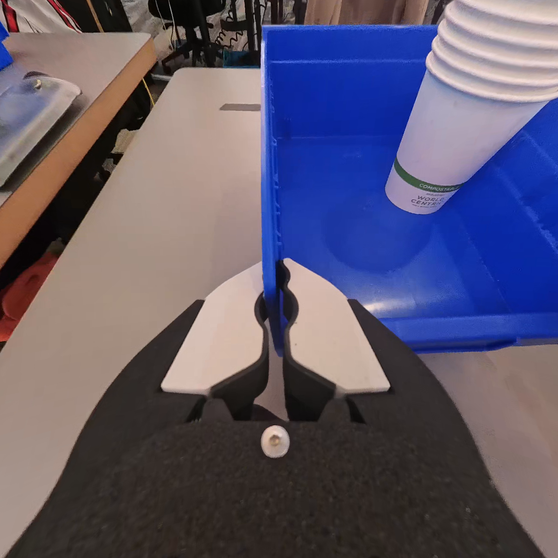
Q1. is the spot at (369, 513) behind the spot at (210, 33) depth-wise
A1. no

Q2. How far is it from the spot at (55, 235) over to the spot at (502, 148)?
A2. 489 mm

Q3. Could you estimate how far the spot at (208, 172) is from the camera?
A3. 328 mm

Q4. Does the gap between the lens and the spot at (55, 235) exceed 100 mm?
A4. yes

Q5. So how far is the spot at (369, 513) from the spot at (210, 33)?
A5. 3132 mm

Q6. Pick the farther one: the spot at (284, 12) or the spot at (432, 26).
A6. the spot at (284, 12)

